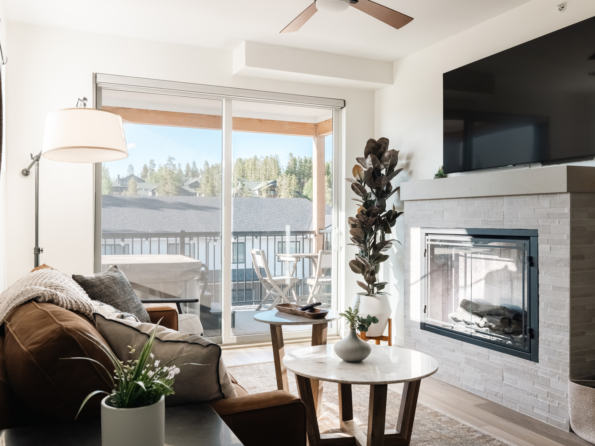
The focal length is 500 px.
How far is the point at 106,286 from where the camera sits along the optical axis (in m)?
2.83

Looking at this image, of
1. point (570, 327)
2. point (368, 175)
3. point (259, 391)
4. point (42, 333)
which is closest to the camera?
point (42, 333)

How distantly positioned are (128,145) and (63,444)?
3416 mm

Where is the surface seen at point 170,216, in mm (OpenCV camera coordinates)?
(-1111, -60, 4344)

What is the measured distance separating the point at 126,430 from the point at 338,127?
4.25m

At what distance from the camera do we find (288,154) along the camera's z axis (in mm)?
4812

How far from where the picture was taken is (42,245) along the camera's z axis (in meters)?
3.82

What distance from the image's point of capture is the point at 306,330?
4817mm

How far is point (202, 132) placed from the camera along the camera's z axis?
14.6 feet

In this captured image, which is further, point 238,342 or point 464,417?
point 238,342

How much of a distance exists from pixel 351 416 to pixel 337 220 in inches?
103

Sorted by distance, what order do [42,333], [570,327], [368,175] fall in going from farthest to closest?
[368,175]
[570,327]
[42,333]

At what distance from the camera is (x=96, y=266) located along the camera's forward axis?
4.03m

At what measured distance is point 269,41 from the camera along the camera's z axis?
165 inches

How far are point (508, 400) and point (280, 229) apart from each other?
247 centimetres

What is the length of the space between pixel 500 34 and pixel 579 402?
8.33 ft

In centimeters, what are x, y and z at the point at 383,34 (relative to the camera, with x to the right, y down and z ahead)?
(70, -153, 405)

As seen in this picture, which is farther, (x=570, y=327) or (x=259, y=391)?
(x=259, y=391)

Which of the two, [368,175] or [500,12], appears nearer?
[500,12]

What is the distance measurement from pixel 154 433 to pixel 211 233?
3.50 meters

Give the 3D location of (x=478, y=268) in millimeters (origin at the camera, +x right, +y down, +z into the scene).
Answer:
(1251, 313, 3442)

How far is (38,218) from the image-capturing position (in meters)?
3.68

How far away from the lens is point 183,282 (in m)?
4.39
